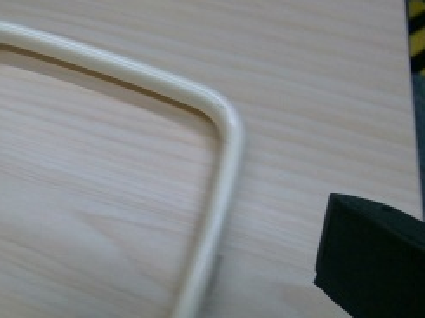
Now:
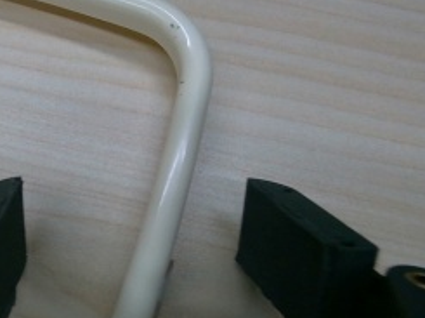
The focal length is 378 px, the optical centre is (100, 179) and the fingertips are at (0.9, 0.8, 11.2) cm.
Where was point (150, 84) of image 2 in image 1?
[200, 142]
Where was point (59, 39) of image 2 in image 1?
[138, 107]
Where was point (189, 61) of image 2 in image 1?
[232, 130]
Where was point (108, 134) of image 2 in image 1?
[172, 174]
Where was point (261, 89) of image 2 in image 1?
[277, 151]
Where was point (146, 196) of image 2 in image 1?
[199, 216]
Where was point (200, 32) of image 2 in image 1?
[238, 111]
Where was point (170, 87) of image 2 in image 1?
[215, 145]
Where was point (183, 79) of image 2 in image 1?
[228, 141]
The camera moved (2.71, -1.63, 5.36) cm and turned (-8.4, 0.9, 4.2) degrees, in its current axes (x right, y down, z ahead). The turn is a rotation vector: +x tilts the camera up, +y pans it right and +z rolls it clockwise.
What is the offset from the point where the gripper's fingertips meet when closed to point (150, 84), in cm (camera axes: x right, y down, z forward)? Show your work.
Same point in image 1: (200, 142)
Lens distortion: small
Without the rotation = (200, 142) rotated by (8.4, -0.9, -4.2) degrees = (191, 78)
Parallax in x = 191 − 150 = 41 px
Pixels from centre = 191 − 100 = 91 px
Depth = (focal length × move right − pixels from centre × move ahead) ÷ parallax = (378 × 2.71 − 91 × 5.36) ÷ 41 = (1024.38 − 487.76) ÷ 41 = 536.62 ÷ 41 = 13.1 cm
Right of the camera = (x − centre x) × depth ÷ focal length = (150 − 100) × 13.1 ÷ 378 = 1.7 cm
Down from the camera = (y − centre y) × depth ÷ focal length = (84 − 179) × 13.1 ÷ 378 = -3.3 cm
Offset = (right, down, depth) − fingertips = (1.7, -3.3, 13.1) − (0.9, 0.8, 11.2) = (0.8, -4.1, 1.9) cm
If I closed now, would that point be between the fingertips? no
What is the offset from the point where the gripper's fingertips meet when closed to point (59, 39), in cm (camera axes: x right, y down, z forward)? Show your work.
Same point in image 1: (138, 107)
Lens distortion: small
Without the rotation = (138, 107) rotated by (8.4, -0.9, -4.2) degrees = (126, 45)
Parallax in x = 126 − 59 = 67 px
Pixels from centre = 126 − 100 = 26 px
Depth = (focal length × move right − pixels from centre × move ahead) ÷ parallax = (378 × 2.71 − 26 × 5.36) ÷ 67 = (1024.38 − 139.36) ÷ 67 = 885.02 ÷ 67 = 13.2 cm
Right of the camera = (x − centre x) × depth ÷ focal length = (59 − 100) × 13.2 ÷ 378 = -1.4 cm
Down from the camera = (y − centre y) × depth ÷ focal length = (39 − 179) × 13.2 ÷ 378 = -4.9 cm
Offset = (right, down, depth) − fingertips = (-1.4, -4.9, 13.2) − (0.9, 0.8, 11.2) = (-2.3, -5.7, 2.0) cm
If I closed now, would that point be between the fingertips? no
